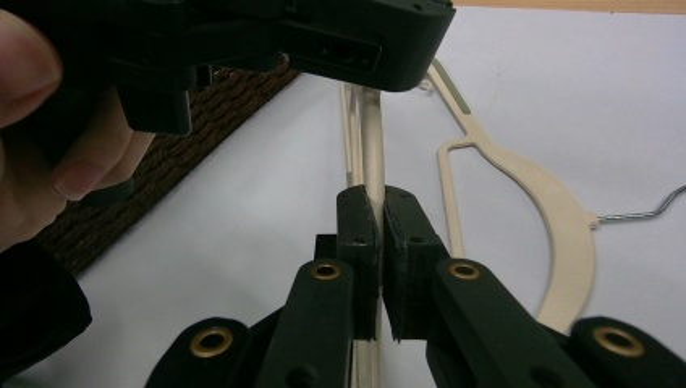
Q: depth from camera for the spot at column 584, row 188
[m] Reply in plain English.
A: Seen from the camera, the spot at column 584, row 188 lies at a depth of 0.201 m.
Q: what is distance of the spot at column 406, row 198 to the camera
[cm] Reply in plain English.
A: The z-distance from the camera to the spot at column 406, row 198 is 10.5 cm.
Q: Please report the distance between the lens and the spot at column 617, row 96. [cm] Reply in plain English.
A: The camera is separated from the spot at column 617, row 96 by 23.4 cm.
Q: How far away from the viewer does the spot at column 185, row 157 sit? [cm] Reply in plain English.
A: The z-distance from the camera to the spot at column 185, row 157 is 30.8 cm.
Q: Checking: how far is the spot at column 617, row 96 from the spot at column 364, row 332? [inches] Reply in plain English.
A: distance from the spot at column 617, row 96 to the spot at column 364, row 332 is roughly 10.0 in
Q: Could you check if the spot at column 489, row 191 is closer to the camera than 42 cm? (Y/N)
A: Y
